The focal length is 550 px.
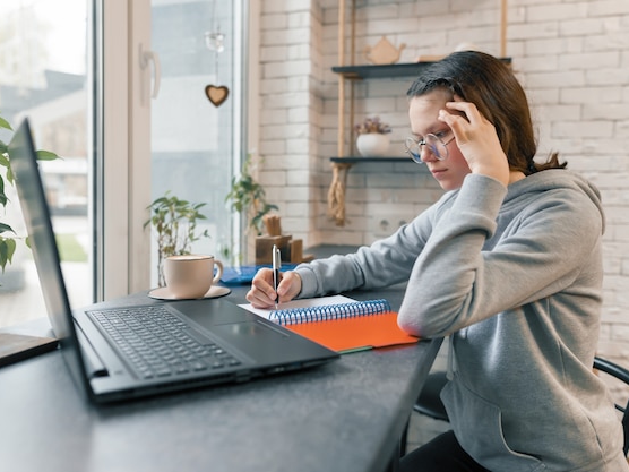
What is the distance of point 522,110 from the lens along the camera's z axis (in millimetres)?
1113

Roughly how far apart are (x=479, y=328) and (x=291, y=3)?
1.96m

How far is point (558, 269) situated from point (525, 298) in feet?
0.24

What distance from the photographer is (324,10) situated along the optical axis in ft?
8.73

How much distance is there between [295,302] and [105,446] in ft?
2.20

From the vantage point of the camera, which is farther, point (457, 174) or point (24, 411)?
point (457, 174)

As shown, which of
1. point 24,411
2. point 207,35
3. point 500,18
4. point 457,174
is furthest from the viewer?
point 500,18

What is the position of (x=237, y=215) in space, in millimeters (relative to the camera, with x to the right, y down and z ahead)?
(-341, -90, 2431)

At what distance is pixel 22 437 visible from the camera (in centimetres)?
57

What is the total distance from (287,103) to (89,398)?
6.80ft

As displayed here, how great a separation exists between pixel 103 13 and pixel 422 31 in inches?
59.7

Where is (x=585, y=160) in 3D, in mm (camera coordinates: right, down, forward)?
(1159, -324, 2350)

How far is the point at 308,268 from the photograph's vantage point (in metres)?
1.28

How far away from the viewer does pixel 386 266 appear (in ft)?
4.55

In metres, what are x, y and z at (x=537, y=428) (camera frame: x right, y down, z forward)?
(0.40, 0.35, 0.99)

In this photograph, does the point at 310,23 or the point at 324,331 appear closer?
the point at 324,331

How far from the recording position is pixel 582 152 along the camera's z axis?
2.35 meters

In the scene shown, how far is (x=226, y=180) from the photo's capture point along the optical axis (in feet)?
7.77

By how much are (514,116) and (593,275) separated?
0.35 metres

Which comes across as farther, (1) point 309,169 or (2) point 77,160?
(1) point 309,169

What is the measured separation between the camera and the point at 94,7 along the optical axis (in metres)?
1.50

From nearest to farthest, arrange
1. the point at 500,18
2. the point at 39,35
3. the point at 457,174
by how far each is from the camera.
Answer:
the point at 457,174 < the point at 39,35 < the point at 500,18

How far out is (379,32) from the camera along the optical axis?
2595 mm
